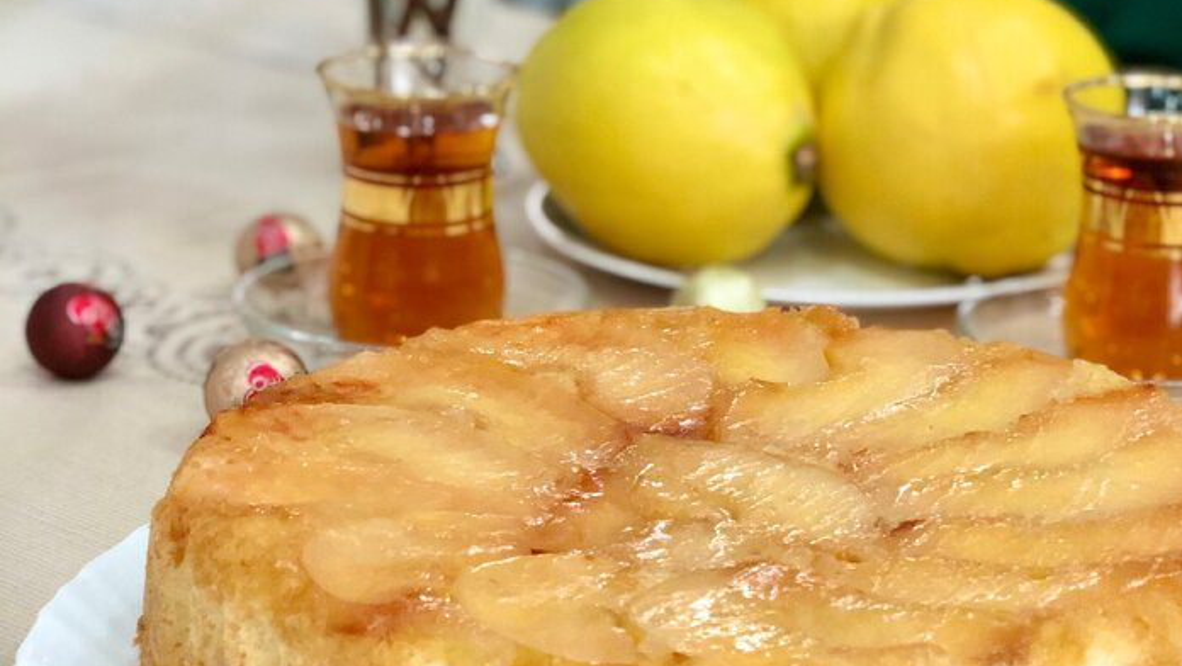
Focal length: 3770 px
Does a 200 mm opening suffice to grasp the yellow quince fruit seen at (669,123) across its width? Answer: Yes.
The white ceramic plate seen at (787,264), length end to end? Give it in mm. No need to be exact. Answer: 165 mm.
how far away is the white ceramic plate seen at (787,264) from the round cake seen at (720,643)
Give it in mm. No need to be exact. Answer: 393 mm.
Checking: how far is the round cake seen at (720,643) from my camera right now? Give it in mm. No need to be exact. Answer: 802 mm.
